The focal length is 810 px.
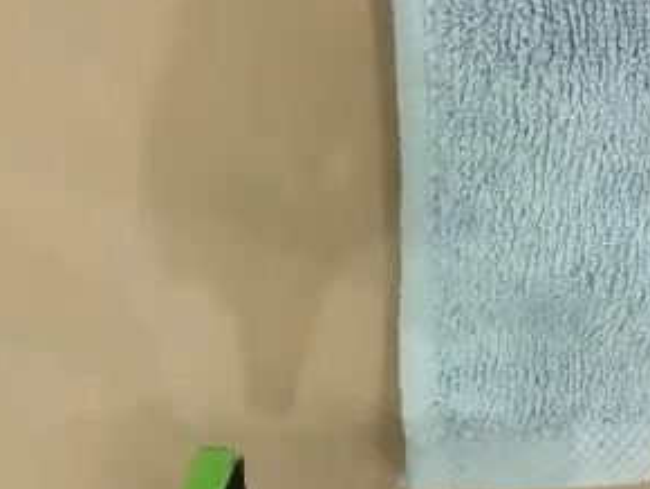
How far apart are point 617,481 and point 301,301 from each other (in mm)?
83

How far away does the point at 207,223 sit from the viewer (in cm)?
14.6

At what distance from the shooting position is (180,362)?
159 mm

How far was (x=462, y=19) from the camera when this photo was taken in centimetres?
12.9

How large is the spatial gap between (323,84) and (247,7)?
18 mm

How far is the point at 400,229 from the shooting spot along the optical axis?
14.5 centimetres

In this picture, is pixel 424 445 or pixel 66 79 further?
pixel 424 445

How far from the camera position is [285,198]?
143mm

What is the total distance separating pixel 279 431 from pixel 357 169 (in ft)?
0.19

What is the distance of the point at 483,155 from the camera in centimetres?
13.8

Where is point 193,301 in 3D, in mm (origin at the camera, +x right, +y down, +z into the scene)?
(-25, 11, 153)

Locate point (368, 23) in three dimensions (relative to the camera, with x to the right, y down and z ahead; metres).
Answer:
(0.007, -0.036, 0.130)

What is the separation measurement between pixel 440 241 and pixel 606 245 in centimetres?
3.2

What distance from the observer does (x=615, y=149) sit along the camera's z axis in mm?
136

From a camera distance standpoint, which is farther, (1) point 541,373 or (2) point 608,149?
(1) point 541,373

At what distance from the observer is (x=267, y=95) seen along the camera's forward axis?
0.446 ft

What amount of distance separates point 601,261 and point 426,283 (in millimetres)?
33

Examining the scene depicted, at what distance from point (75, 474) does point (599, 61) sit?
0.14 m

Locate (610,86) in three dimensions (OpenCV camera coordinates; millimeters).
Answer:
(48, -27, 131)

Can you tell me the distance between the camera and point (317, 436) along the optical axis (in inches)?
6.49
